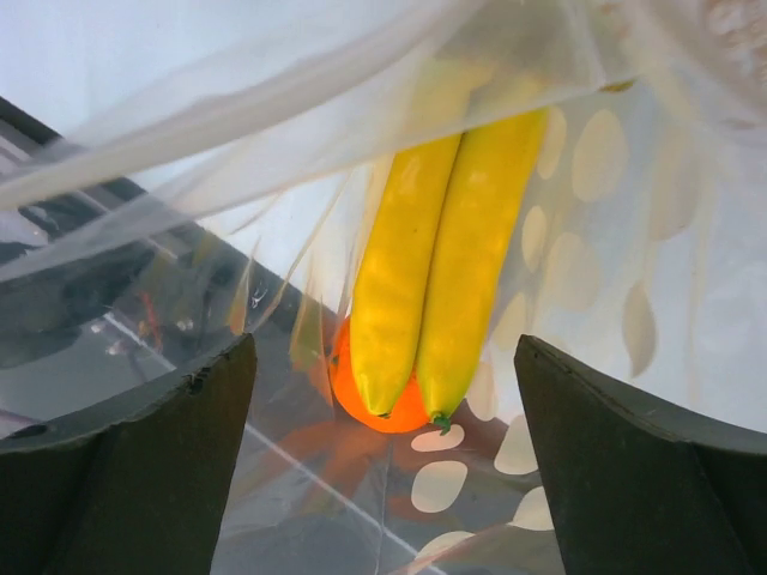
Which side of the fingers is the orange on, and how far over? right 1.3 cm
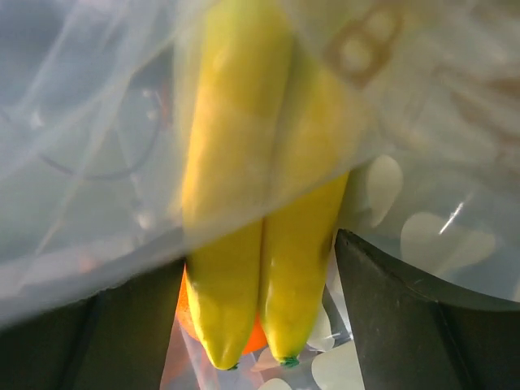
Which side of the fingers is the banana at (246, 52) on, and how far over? left 0.5 cm
